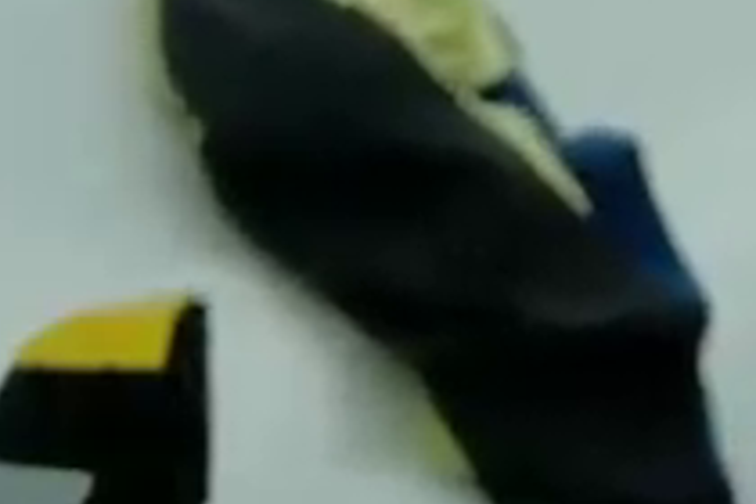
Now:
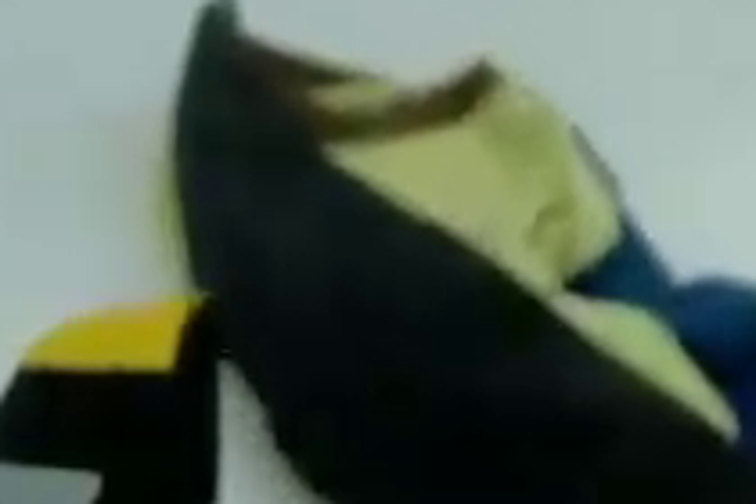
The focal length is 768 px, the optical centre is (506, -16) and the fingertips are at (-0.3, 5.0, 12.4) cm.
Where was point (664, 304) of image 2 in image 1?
[548, 138]
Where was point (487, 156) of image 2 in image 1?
out of view
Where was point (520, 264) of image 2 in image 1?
[429, 63]
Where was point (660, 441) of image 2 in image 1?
[535, 206]
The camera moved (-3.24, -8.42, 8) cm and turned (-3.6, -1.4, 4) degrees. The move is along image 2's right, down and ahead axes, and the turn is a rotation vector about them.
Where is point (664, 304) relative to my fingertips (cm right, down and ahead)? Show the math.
In image 1: (548, 138)
Lens distortion: too large to triangulate
Depth ≈ 30.1 cm
Right of the camera ≈ 6.7 cm
Down from the camera ≈ 13.6 cm
From the fingertips = (right, down, depth) - fingertips = (6.7, 13.6, 30.1) - (-0.3, 5.0, 12.4) = (7.0, 8.6, 17.7) cm
Is that point where the fingertips would close? no
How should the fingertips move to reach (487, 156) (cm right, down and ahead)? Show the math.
In image 1: out of view, so can't triangulate
Depth ≈ 32.0 cm
Right of the camera = (x - centre x) · depth / focal length = (487 - 506) · 32.0 / 768 = -0.8 cm
Down from the camera = (y - centre y) · depth / focal length = (156 - (-16)) · 32.0 / 768 = 7.2 cm
From the fingertips = (right, down, depth) - fingertips = (-0.8, 7.2, 32.0) - (-0.3, 5.0, 12.4) = (-0.5, 2.2, 19.6) cm
Is that point where the fingertips would close? no
